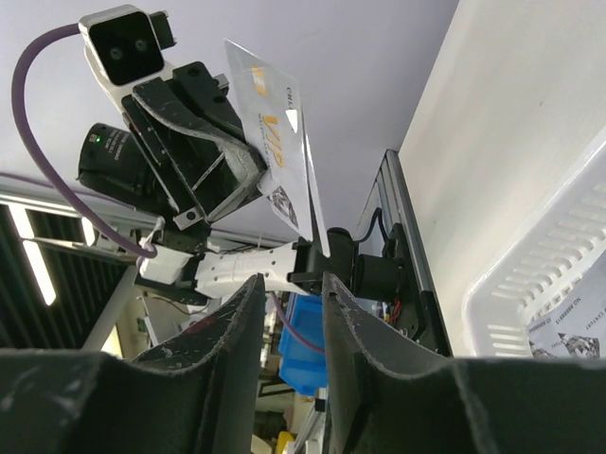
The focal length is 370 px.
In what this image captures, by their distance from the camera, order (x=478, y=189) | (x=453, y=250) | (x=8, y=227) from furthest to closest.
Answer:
1. (x=8, y=227)
2. (x=453, y=250)
3. (x=478, y=189)

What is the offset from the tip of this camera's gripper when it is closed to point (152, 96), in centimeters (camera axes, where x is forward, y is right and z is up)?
(8.7, -9.3, 10.6)

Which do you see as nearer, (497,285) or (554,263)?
(554,263)

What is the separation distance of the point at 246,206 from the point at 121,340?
3.457 m

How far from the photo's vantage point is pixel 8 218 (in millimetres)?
2395

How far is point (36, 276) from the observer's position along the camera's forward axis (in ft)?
8.636

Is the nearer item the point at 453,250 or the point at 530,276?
the point at 530,276

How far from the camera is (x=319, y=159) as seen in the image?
2.522ft

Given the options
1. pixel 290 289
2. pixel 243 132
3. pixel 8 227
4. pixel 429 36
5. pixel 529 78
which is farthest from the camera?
pixel 8 227

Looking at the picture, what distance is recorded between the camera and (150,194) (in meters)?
0.333

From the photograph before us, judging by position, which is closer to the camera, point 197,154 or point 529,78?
point 197,154

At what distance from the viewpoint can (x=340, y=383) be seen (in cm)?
8.3

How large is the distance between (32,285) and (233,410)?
10.751 ft

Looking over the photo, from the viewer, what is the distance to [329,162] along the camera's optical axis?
77.1 centimetres

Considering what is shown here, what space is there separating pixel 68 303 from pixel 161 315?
2.879m

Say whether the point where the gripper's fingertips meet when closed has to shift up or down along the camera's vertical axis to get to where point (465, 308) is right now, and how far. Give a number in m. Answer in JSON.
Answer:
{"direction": "down", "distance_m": 0.040}

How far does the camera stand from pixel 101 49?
0.245 meters

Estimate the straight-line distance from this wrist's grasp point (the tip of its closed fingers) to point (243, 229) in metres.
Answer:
0.747

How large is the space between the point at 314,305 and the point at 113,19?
23.40 inches

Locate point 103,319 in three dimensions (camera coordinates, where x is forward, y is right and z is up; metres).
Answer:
(3.472, -1.879, -0.841)

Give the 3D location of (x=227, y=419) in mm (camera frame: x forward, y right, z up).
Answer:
(65, -13, -33)

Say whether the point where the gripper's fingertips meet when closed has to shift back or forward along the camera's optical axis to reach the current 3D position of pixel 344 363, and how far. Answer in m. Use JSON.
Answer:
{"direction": "back", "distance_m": 0.071}

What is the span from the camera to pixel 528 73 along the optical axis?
1.054ft

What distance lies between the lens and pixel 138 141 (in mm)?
258

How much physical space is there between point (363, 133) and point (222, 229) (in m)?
0.397

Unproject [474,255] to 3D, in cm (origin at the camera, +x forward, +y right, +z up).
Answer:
(36.0, 16.7, -2.5)

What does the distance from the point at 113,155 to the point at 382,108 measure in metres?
0.516
